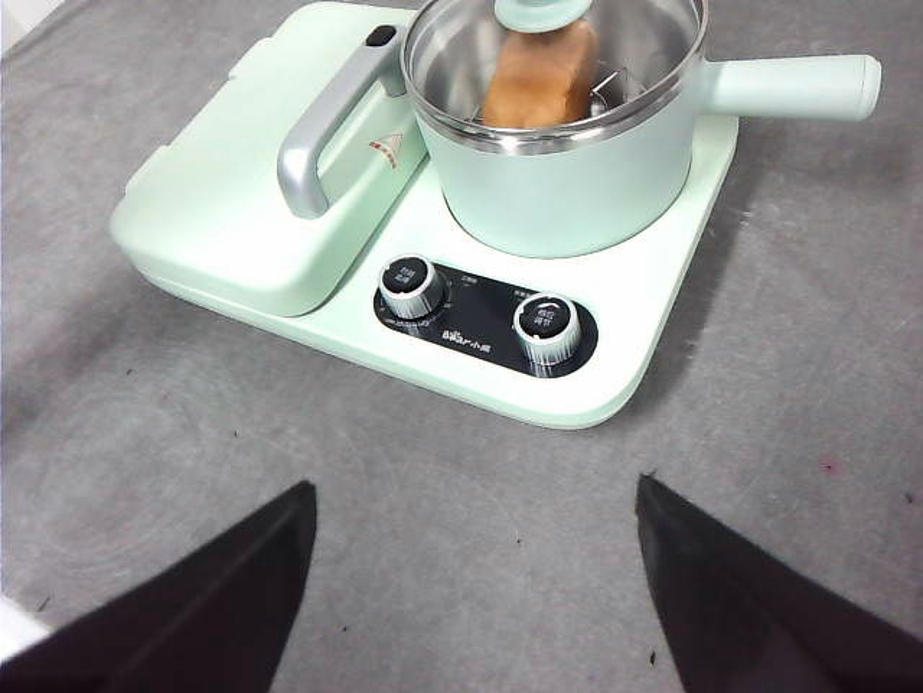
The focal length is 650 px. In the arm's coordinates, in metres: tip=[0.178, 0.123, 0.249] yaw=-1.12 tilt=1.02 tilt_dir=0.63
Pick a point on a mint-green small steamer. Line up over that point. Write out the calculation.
Mint-green small steamer: pixel (571, 188)
Where the gripper would land: (602, 692)
Error right in the picture ≈ 0.019 m, after correcting for the viewing angle (in raw pixels, the point is left of the landing spot)
Error up in the picture ≈ 0.209 m
Picture right, in the arm's axes = (cos(yaw), sin(yaw)) = (cos(-1.12), sin(-1.12)) = (0.436, -0.900)
Picture up, in the arm's axes = (-sin(yaw), cos(yaw)) = (0.900, 0.436)
Move = error right × picture right + error up × picture up = 0.019 × (0.436, -0.900) + 0.209 × (0.900, 0.436) = (0.196, 0.074) m
Target = tip + move = (0.178, 0.123) + (0.196, 0.074) = (0.374, 0.197) m
Length of the move = √(0.196² + 0.074²) = 0.210 m
Lined up before moving (within 0.02 m)? 0.210 ≥ 0.02, so no
